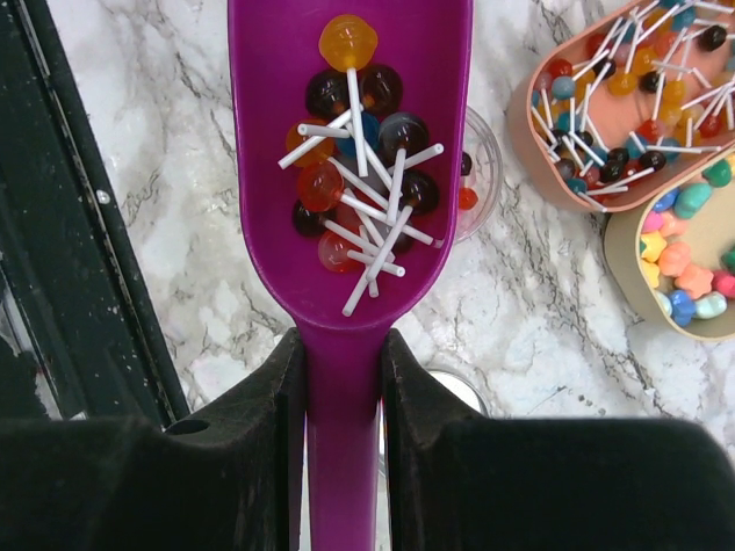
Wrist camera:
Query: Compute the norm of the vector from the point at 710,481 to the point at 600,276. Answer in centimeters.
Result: 31.1 centimeters.
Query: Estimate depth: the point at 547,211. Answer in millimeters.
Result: 305 millimeters.
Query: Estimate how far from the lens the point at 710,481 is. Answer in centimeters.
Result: 3.1 centimeters.
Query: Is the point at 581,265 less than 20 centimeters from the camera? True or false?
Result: False.
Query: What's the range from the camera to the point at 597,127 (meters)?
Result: 0.293 meters.
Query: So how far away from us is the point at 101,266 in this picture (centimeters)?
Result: 29.7 centimeters.
